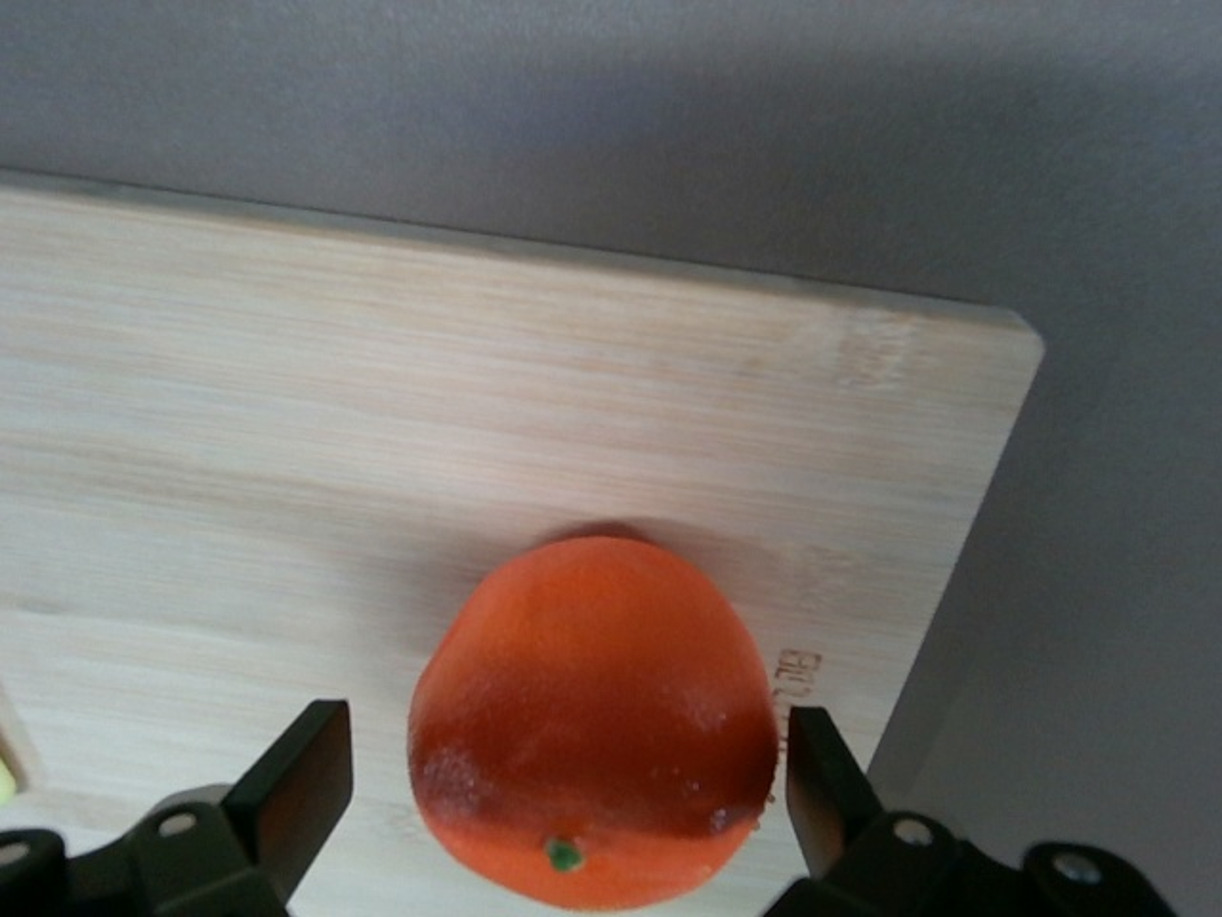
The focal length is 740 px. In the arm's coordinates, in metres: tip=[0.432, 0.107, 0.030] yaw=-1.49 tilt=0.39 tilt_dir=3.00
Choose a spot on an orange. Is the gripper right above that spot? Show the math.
Orange: pixel (592, 726)
Where the gripper would land: (570, 746)
Error right in the picture ≈ 0.010 m
Error up in the picture ≈ 0.034 m
Picture right, in the arm's axes = (cos(yaw), sin(yaw)) = (cos(-1.49), sin(-1.49)) = (0.081, -0.997)
Picture up, in the arm's axes = (-sin(yaw), cos(yaw)) = (0.997, 0.081)
Move = error right * picture right + error up * picture up = 0.010 * (0.081, -0.997) + 0.034 * (0.997, 0.081) = (0.035, -0.007) m
Target = tip + move = (0.432, 0.107) + (0.035, -0.007) = (0.467, 0.100) m
Distance to move = sqrt(0.035^2 + (-0.007)^2) = 0.036 m
Lined up (within 0.02 m)? 0.036 >= 0.02, so no
